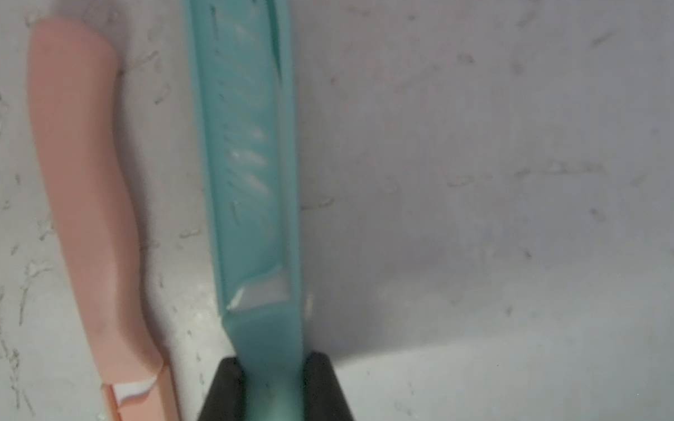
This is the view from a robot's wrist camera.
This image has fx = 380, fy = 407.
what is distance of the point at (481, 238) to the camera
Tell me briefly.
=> Maybe 9.0 centimetres.
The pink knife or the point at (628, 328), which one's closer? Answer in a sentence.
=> That would be the pink knife.
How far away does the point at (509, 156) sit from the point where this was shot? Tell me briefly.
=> 8.2 centimetres, roughly.
